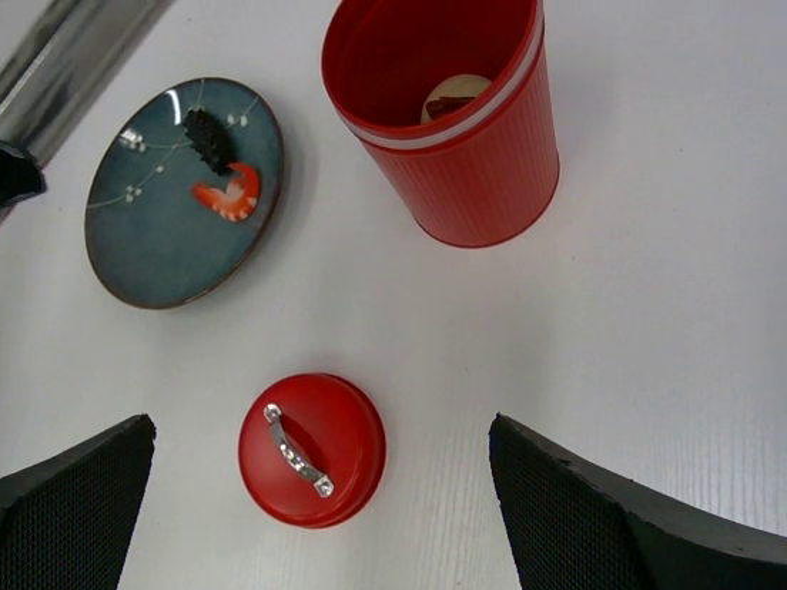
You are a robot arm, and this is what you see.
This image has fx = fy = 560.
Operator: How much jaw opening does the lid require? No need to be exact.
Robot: 11 cm
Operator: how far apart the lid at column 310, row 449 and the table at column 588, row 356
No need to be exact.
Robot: 19 cm
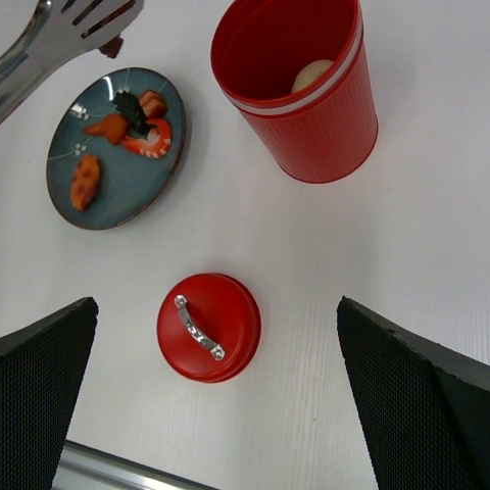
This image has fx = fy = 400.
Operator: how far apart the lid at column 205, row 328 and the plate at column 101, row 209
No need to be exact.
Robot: 21 cm
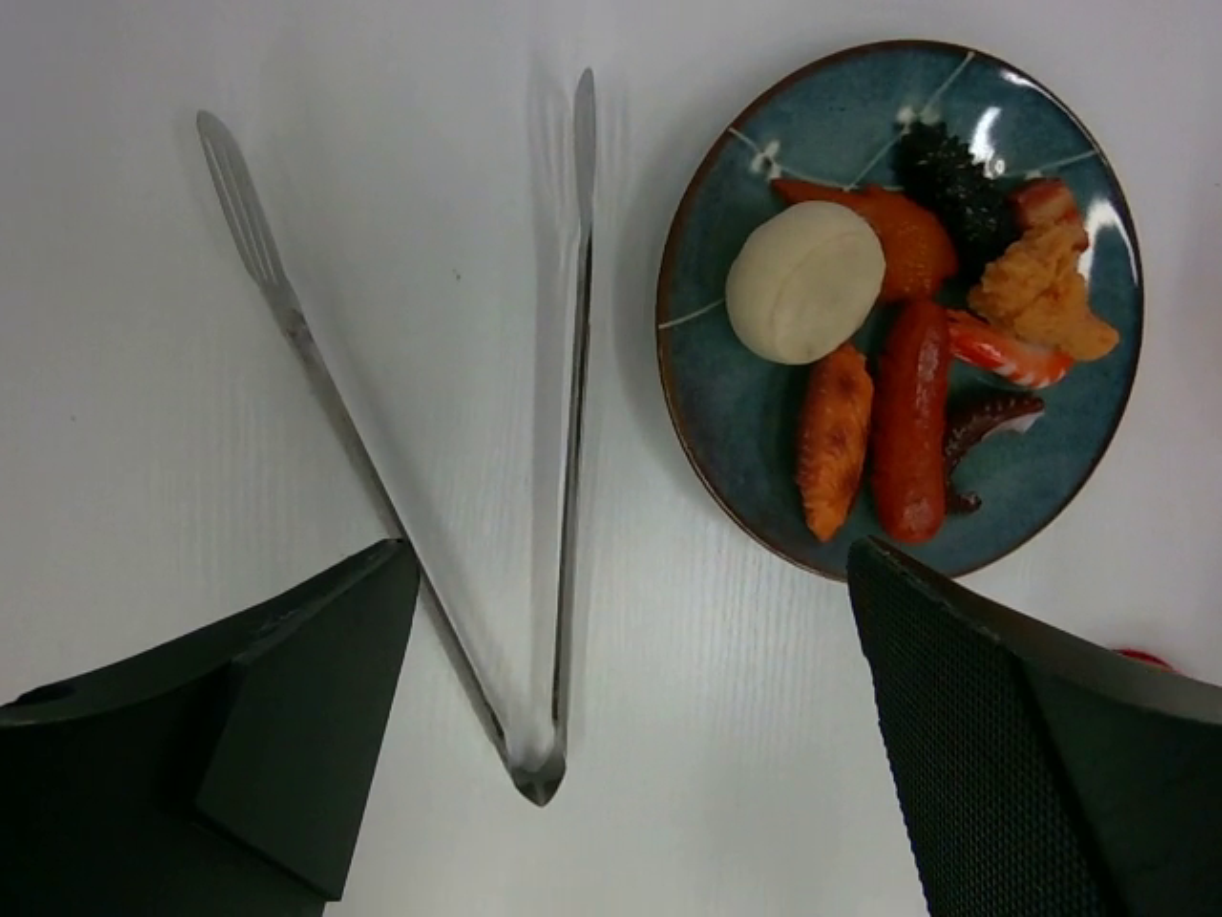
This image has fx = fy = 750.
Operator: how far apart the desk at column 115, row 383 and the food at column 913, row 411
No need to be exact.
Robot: 29 cm
